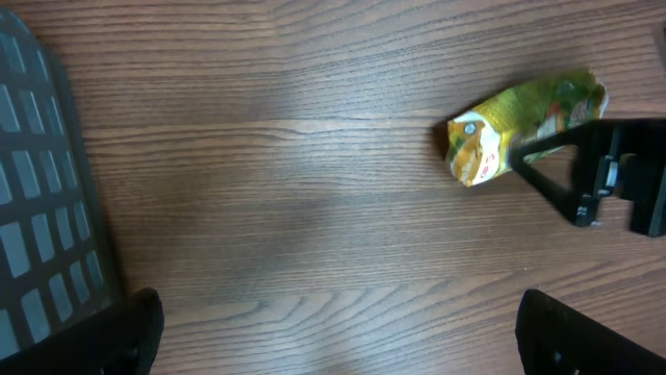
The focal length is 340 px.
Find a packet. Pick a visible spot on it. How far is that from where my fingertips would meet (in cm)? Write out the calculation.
Where the fingertips would meet: pixel (331, 308), depth ≈ 9.5 cm
Packet: pixel (548, 104), depth ≈ 27.6 cm
Forward = object depth − fingertip depth = 27.6 − 9.5 = 18.1 cm
Right of the fingertips ≈ 17.7 cm
Down from the fingertips ≈ -10.3 cm
Straight-line distance = √(forward² + right² + down²) = √(18.1² + 17.7² + (-10.3)²) = 27.3 cm
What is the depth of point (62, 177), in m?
0.225
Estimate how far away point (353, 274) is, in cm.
31.7
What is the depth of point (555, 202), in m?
0.234
